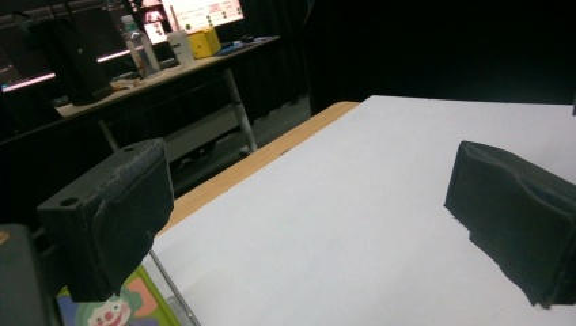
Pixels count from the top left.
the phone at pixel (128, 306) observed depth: 23.2 centimeters
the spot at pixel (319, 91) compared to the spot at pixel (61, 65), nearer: the spot at pixel (61, 65)
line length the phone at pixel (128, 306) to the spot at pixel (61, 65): 109.6 centimeters
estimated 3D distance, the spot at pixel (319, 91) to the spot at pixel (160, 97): 94.1 centimeters
